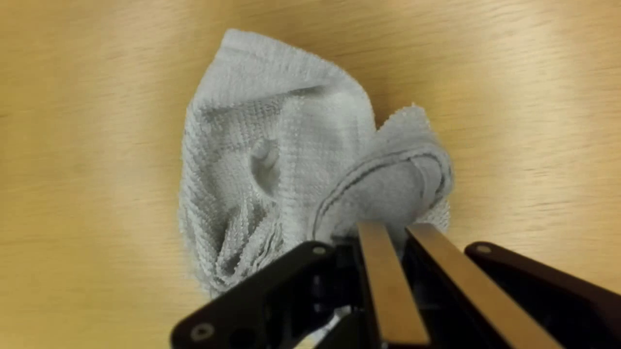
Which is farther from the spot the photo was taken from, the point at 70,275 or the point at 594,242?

The point at 70,275.

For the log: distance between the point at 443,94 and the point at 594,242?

Roughly 13.5 cm.

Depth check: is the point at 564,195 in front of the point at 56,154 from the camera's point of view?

Yep.

